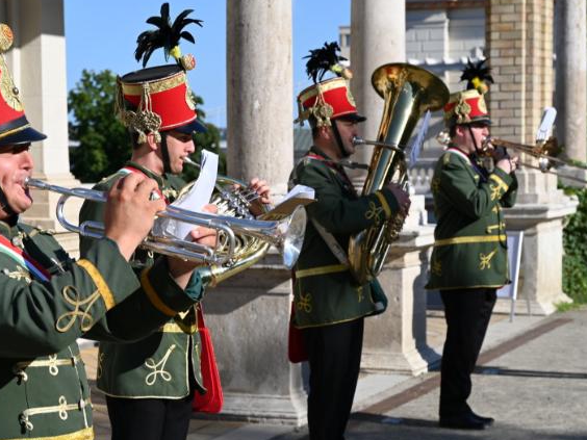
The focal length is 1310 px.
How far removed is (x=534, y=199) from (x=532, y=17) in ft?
6.95

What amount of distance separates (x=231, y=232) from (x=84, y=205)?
1.23 meters

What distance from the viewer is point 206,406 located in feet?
15.8

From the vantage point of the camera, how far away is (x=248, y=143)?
298 inches

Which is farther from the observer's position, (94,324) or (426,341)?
(426,341)

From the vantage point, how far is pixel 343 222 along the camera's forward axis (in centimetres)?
606

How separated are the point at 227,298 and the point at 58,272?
14.5ft

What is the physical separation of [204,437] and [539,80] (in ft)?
26.1

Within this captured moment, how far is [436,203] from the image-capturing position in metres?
8.00

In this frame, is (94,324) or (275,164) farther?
(275,164)

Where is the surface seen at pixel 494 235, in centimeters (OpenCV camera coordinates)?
(122, 9, 794)

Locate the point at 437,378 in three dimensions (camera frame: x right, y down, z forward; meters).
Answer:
(1.04, 1.14, 9.43)

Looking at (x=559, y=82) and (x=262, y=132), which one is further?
(x=559, y=82)

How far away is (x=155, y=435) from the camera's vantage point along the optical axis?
15.1 feet

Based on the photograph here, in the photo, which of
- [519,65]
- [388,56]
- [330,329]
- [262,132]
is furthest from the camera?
[519,65]

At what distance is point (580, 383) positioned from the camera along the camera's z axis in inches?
368

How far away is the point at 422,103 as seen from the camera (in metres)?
6.74

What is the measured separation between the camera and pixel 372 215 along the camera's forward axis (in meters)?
6.10

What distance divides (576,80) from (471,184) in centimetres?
772

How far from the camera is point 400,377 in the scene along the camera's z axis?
30.7 ft

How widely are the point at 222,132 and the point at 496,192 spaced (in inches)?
1058

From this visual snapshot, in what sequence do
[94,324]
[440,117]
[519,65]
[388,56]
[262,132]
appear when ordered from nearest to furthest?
[94,324] < [262,132] < [388,56] < [519,65] < [440,117]

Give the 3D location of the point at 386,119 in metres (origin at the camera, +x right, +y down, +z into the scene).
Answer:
(0.47, -0.51, 6.65)
